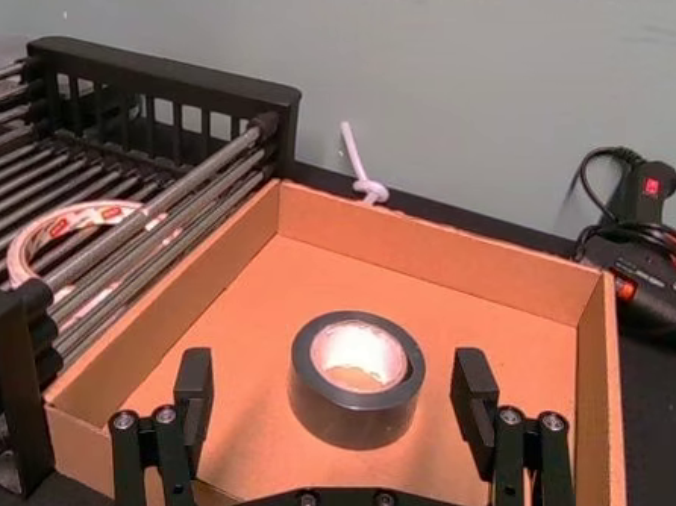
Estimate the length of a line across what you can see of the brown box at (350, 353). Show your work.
Physical size ≈ 21.4 cm
Opposite edges: (106, 331), (618, 378)
Apparent size = √((618 − 106)² + (378 − 331)²) = 514 px
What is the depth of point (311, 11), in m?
0.45
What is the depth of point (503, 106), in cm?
41.0
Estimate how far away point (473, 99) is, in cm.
41.7
